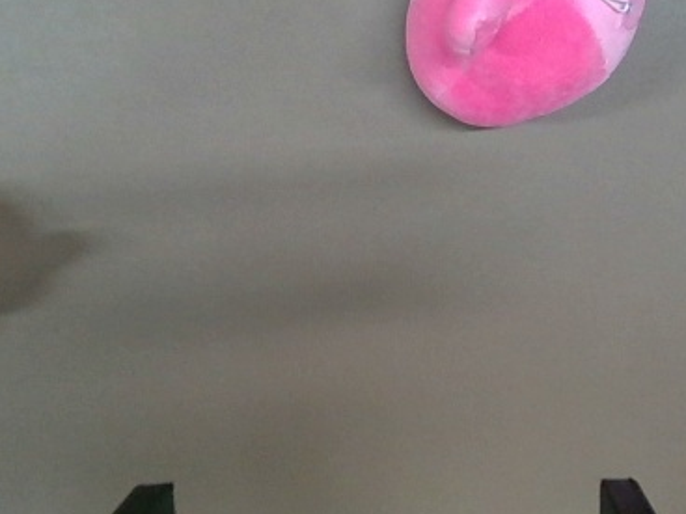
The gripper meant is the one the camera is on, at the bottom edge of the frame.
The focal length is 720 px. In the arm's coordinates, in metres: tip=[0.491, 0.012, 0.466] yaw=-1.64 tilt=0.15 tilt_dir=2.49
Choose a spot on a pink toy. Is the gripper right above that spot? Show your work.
Pink toy: pixel (526, 8)
Spot straight below the gripper: (463, 168)
Gap right in the image ≈ 0.045 m
Gap up in the image ≈ 0.124 m
Image right, in the arm's axes = (cos(yaw), sin(yaw)) = (cos(-1.64), sin(-1.64)) = (-0.069, -0.998)
Image up, in the arm's axes = (-sin(yaw), cos(yaw)) = (0.998, -0.069)
Move = gap right · image right + gap up · image up = 0.045 · (-0.069, -0.998) + 0.124 · (0.998, -0.069) = (0.121, -0.053) m
Goal = tip + move = (0.491, 0.012) + (0.121, -0.053) = (0.612, -0.041) m
Distance to move = √(0.121² + (-0.053)²) = 0.132 m
Lined up (within 0.02 m)? 0.132 ≥ 0.02, so no
